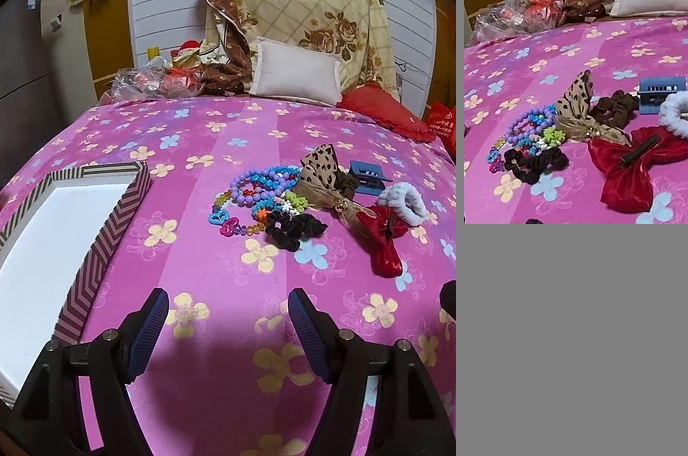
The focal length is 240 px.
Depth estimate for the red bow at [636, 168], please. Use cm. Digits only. 20.8
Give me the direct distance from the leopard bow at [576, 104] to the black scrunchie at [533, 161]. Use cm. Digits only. 8.1
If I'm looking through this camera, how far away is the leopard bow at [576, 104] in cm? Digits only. 28.4
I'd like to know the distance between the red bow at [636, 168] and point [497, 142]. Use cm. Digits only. 20.8
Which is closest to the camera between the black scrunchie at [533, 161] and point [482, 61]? black scrunchie at [533, 161]
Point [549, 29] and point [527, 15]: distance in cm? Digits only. 17.1
